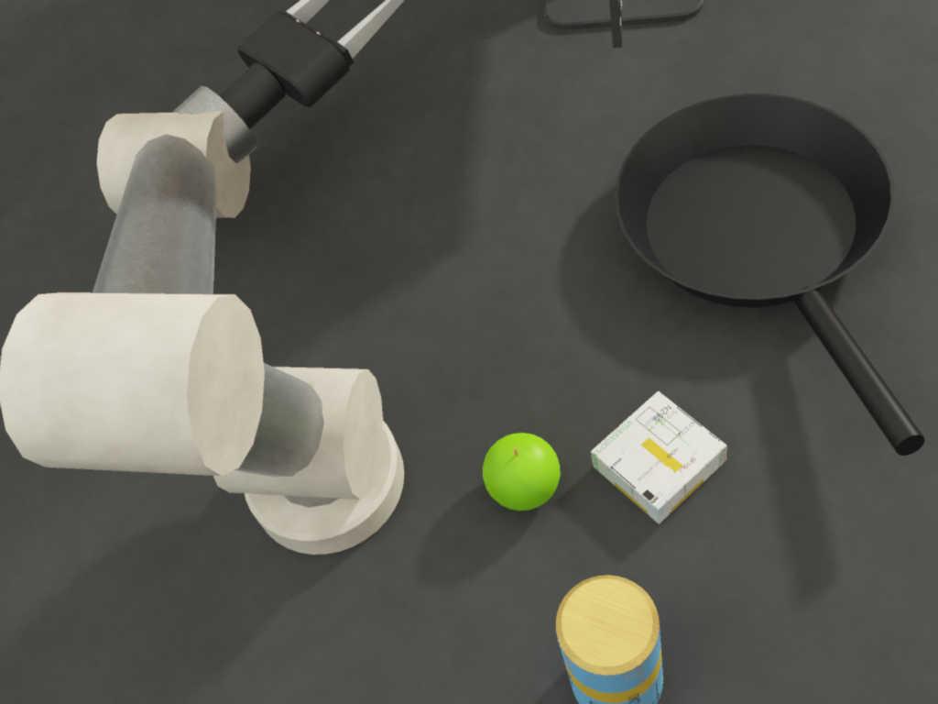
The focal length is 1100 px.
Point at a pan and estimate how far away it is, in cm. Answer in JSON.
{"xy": [766, 217], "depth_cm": 100.9}
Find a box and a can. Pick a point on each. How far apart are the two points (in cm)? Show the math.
Box: pixel (659, 456), depth ≈ 86.8 cm
Can: pixel (611, 642), depth ≈ 69.6 cm
Offset across the image ≈ 11.7 cm
Depth offset = 86.8 − 69.6 = 17.2 cm
Straight-line distance = √(offset across the image² + depth offset²) = √(11.7² + 17.2²) = 20.8 cm
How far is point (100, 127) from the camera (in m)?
1.238
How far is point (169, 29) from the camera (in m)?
1.316
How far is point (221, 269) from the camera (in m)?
1.091
